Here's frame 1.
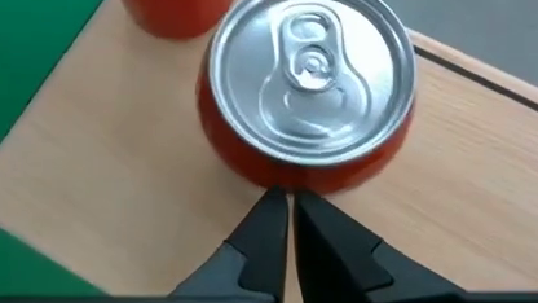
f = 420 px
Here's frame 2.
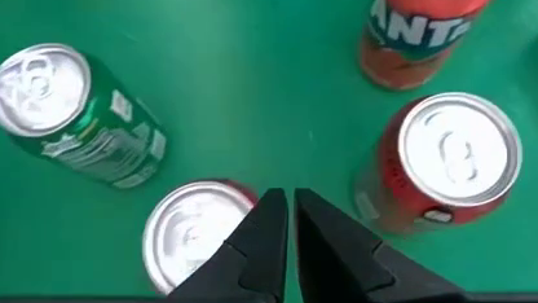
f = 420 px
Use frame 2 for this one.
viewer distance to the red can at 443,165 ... 19.4 cm
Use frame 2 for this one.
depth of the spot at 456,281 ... 29.6 cm
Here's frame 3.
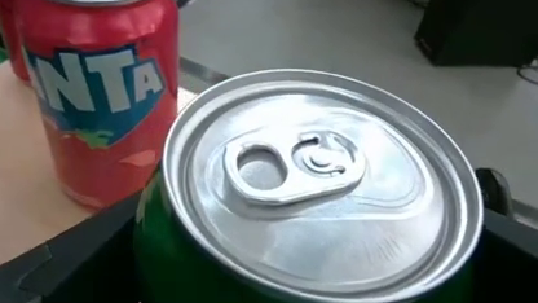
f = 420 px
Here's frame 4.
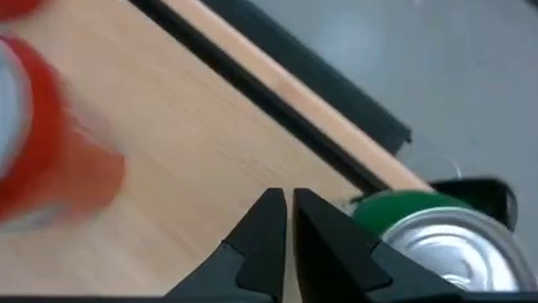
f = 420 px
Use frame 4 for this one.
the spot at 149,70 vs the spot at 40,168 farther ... the spot at 149,70
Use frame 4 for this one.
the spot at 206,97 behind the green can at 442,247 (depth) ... 12.0 cm
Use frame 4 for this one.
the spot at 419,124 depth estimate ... 119.1 cm
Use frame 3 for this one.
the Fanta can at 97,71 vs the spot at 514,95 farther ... the spot at 514,95
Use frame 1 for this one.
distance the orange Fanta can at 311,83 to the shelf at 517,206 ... 17.5 cm
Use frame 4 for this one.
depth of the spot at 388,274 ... 6.4 cm
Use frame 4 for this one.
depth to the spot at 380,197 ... 13.6 cm
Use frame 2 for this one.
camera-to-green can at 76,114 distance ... 21.2 cm
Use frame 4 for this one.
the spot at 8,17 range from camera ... 21.7 cm
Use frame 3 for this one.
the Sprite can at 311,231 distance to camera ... 6.8 cm
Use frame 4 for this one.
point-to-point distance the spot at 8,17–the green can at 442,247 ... 23.3 cm
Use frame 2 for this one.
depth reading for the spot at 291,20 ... 35.6 cm
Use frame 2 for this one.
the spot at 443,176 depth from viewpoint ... 19.2 cm
